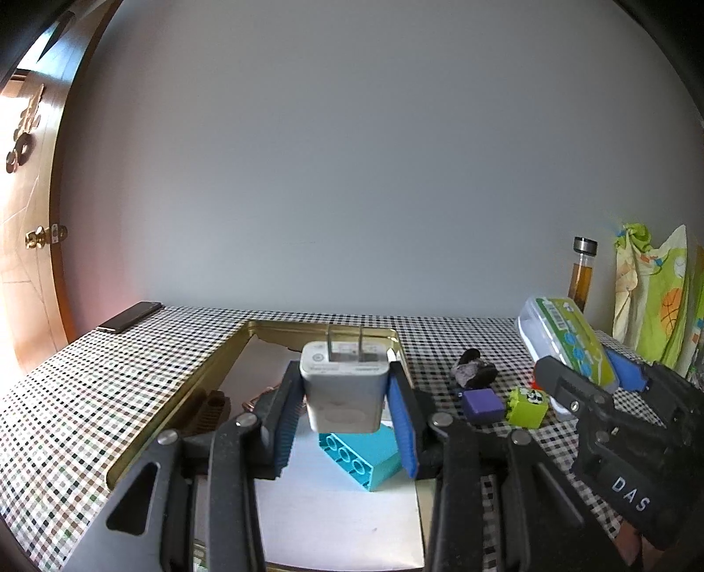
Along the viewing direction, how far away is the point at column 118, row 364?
266mm

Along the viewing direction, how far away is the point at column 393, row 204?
460mm

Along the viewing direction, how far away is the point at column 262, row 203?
462mm

